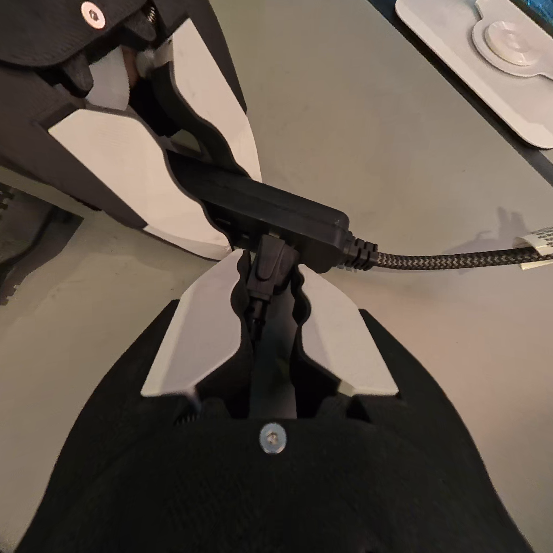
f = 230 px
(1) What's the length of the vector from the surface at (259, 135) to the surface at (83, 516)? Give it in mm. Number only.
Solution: 209
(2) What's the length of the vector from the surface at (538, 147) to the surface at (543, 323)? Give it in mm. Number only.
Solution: 174
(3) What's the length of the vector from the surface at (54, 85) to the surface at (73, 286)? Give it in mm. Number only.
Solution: 99
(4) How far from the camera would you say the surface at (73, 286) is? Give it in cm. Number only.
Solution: 13.4
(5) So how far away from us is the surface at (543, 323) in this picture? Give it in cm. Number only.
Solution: 16.8
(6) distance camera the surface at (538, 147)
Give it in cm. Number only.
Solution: 22.0
